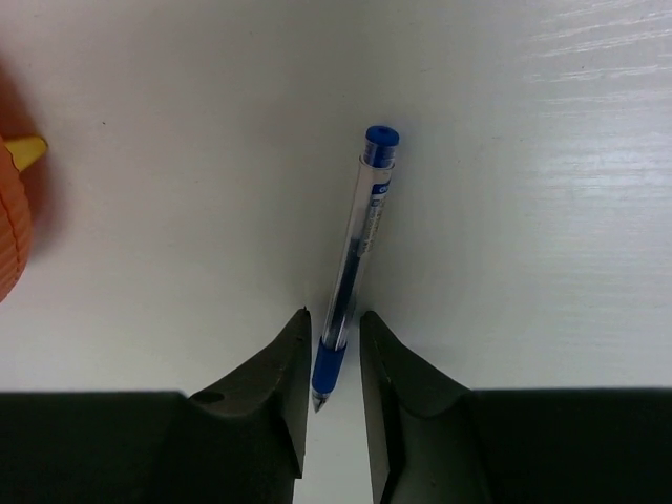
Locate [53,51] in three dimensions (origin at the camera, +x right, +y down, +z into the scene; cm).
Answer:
(-7.6, -5.4, 10.7)

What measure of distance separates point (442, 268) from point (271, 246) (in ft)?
0.179

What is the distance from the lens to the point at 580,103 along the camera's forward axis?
8.9 centimetres

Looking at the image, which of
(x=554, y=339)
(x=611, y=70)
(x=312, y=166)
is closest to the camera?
(x=611, y=70)

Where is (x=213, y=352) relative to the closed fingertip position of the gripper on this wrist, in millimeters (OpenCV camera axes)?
(-54, 20, 31)

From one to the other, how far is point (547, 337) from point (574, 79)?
8.1 cm

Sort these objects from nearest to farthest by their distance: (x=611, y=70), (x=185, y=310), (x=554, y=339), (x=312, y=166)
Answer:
(x=611, y=70) → (x=312, y=166) → (x=554, y=339) → (x=185, y=310)

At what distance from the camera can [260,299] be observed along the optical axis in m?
0.152

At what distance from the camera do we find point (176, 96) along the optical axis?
10.8 centimetres

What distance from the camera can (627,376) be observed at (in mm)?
137

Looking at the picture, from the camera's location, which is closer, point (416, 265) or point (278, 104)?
point (278, 104)

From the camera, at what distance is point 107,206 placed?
13.8 cm

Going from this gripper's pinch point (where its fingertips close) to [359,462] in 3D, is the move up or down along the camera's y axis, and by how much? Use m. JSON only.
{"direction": "down", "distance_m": 0.087}

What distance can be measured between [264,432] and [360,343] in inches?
3.63

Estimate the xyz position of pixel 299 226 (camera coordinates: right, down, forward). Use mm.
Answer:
(-13, -9, 127)

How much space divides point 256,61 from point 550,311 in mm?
109

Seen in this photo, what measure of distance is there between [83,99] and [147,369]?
0.135 metres

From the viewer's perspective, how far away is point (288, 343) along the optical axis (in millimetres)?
108

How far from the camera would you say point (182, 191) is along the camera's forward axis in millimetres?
128

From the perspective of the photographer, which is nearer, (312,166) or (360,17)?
(360,17)

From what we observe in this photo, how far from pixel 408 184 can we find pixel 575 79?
43 millimetres

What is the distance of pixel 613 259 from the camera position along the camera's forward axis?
11.1cm

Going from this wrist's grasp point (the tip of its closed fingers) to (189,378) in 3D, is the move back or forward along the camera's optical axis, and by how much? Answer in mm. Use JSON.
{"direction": "forward", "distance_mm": 51}

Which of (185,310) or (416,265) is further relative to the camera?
(185,310)

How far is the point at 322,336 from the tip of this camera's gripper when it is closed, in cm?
0.9

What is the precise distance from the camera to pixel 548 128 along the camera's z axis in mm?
93

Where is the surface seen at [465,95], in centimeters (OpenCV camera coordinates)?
(2.7, -3.6, 9.2)
